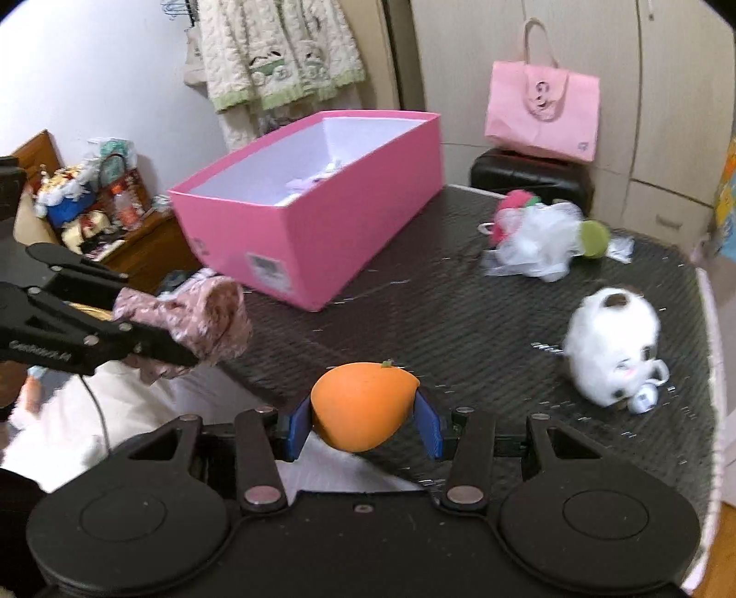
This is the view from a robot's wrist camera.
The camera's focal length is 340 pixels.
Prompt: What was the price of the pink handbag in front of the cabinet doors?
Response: The photo cannot tell its price.

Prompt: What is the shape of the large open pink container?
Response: A rectangular box

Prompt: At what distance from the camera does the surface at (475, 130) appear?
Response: About 94.6 cm

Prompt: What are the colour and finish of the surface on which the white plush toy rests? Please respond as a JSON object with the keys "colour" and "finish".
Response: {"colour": "black", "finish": "shiny"}

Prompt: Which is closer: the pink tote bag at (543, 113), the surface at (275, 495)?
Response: The surface at (275, 495)

